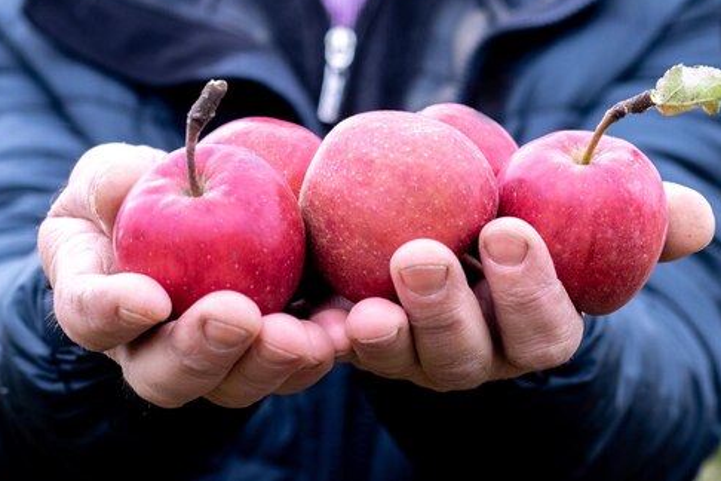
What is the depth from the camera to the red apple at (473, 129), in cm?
100.1
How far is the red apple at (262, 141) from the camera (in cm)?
99.1
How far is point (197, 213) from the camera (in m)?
0.927
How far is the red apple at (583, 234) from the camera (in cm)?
94.8
